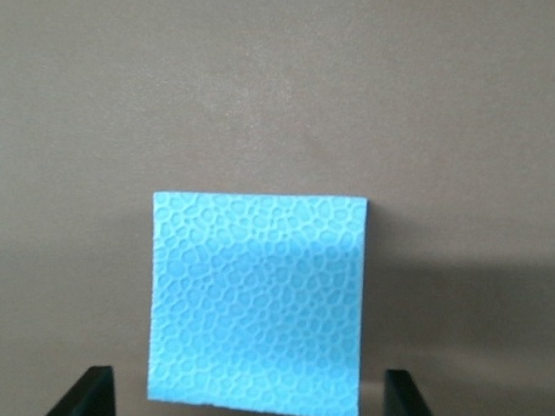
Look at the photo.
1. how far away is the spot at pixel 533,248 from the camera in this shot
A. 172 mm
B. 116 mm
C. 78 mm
A
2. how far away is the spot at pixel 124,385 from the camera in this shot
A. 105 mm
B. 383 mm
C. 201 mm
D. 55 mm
C
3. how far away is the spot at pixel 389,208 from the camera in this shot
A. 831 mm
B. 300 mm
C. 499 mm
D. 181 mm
D
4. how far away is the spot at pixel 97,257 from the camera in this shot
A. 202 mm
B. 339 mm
A
